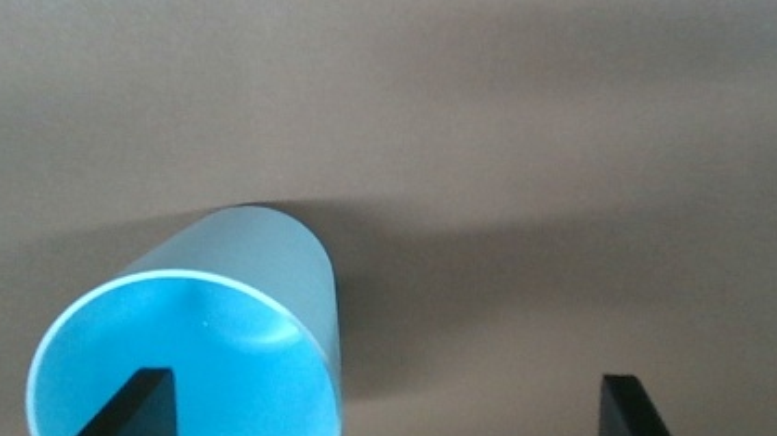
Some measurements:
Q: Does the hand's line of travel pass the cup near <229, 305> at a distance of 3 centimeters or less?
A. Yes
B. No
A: B. No
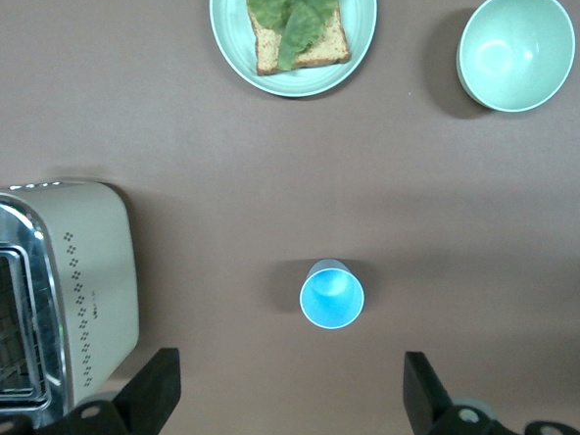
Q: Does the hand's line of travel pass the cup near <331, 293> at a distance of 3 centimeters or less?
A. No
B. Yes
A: A. No
